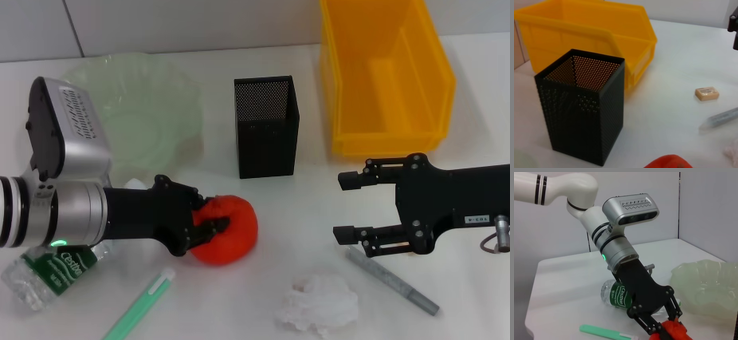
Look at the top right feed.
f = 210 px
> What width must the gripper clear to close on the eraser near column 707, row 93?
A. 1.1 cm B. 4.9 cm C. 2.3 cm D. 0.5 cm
C.
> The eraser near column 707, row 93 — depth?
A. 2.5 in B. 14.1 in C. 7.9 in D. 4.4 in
B.
